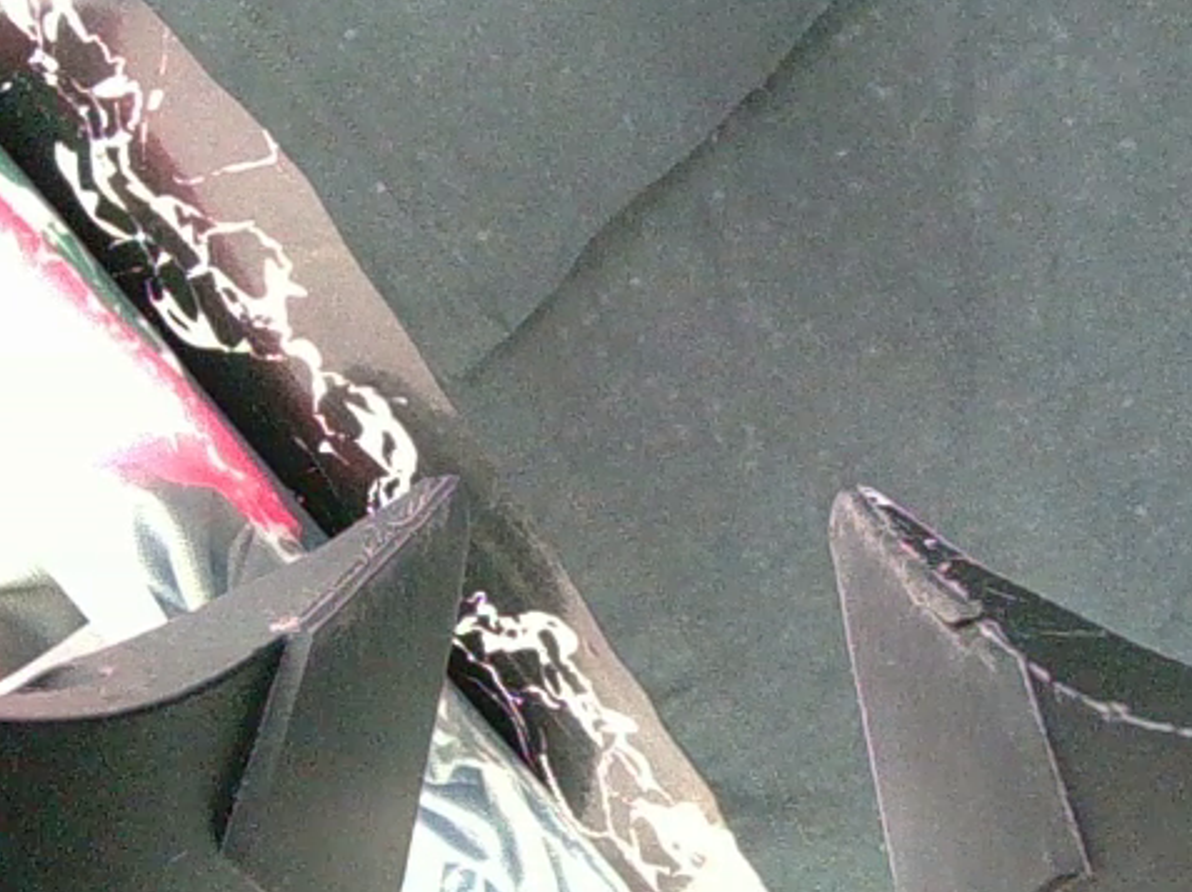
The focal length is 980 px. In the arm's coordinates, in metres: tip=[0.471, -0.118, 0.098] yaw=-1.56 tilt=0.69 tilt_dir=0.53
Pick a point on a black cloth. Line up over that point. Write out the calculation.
Black cloth: pixel (1065, 253)
Where the gripper would land: (789, 375)
Error right in the image ~ 0.055 m
Error up in the image ~ 0.032 m
Image right, in the arm's axes = (cos(yaw), sin(yaw)) = (cos(-1.56), sin(-1.56)) = (0.011, -1.000)
Image up, in the arm's axes = (-sin(yaw), cos(yaw)) = (1.000, 0.011)
Move = error right * image right + error up * image up = 0.055 * (0.011, -1.000) + 0.032 * (1.000, 0.011) = (0.033, -0.055) m
Goal = tip + move = (0.471, -0.118) + (0.033, -0.055) = (0.504, -0.173) m
Distance to move = sqrt(0.033**2 + (-0.055)**2) = 0.064 m
Lined up already (within 0.02 m)? 0.064 >= 0.02, so no
